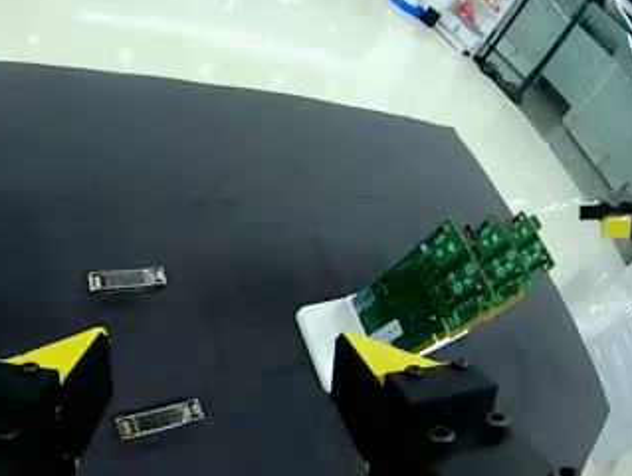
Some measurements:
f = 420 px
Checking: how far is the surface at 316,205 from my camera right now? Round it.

Looks like 45 cm.

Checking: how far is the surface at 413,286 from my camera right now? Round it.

Looks like 30 cm.

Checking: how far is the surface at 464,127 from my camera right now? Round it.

Looks like 336 cm.

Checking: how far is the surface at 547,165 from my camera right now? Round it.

Looks like 435 cm.

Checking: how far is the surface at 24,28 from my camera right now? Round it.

Looks like 138 cm.

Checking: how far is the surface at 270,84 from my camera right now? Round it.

Looks like 214 cm.

